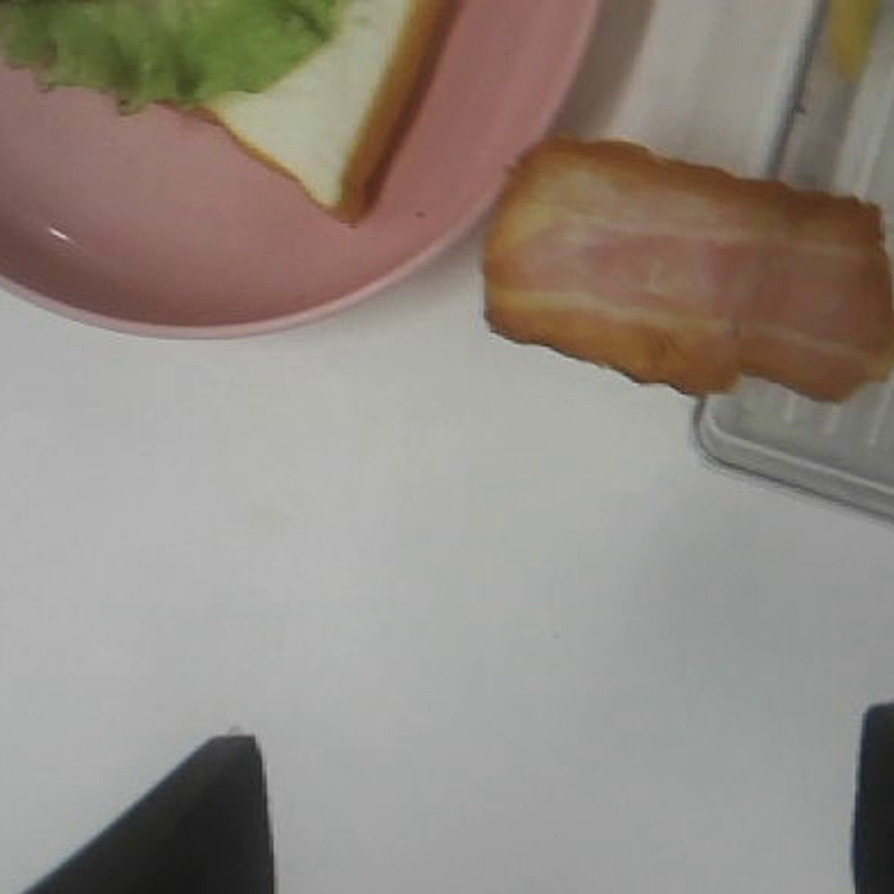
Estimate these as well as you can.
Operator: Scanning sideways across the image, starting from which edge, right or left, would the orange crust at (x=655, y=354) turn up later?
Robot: Left
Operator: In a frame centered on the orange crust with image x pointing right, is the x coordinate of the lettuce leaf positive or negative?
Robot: Negative
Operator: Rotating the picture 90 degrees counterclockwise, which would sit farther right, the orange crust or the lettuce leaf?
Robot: The orange crust
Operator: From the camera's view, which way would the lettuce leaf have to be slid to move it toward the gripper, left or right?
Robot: Right
